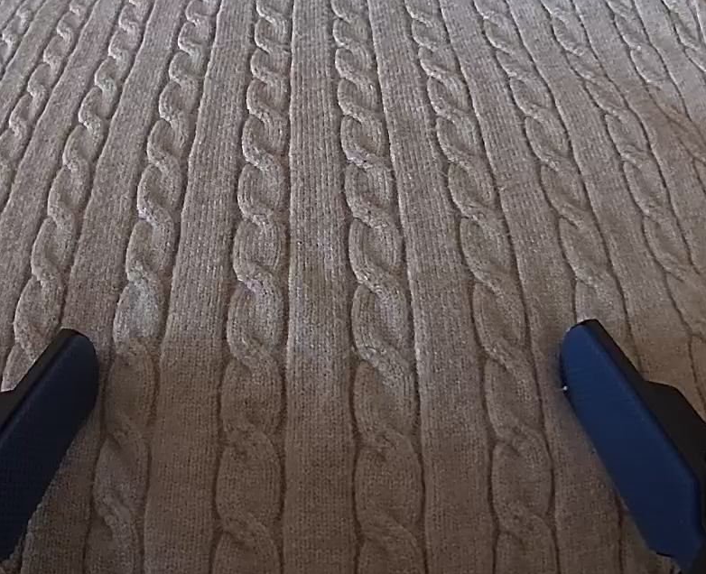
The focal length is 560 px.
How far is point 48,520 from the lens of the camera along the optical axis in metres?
0.089

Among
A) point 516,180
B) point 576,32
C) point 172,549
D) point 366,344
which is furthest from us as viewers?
point 576,32

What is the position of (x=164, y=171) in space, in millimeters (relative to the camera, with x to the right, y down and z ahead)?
(-48, -29, 135)

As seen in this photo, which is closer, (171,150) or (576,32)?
(171,150)

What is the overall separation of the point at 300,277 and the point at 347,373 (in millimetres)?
24

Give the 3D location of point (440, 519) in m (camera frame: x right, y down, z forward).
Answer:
(0.016, 0.043, 0.094)

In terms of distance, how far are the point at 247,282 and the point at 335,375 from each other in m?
0.029

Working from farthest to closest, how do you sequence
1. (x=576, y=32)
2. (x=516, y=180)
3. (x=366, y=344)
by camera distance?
(x=576, y=32) → (x=516, y=180) → (x=366, y=344)

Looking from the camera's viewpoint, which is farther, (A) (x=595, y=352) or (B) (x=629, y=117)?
(B) (x=629, y=117)

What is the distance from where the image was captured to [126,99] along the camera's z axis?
0.149 meters

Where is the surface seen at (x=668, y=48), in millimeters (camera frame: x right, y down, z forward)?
(114, -78, 161)

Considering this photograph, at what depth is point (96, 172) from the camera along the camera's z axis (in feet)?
0.441

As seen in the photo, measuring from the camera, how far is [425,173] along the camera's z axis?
134 millimetres

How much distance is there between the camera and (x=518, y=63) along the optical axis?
158 mm

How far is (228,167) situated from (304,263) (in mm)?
35

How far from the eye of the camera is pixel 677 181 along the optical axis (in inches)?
5.11

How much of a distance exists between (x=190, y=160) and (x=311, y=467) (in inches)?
3.32

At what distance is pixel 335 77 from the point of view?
0.155 metres

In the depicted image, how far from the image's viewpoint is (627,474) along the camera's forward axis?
0.265 ft

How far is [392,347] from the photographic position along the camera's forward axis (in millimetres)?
111

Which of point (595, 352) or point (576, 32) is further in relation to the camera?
point (576, 32)

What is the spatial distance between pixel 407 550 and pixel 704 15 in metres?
0.205
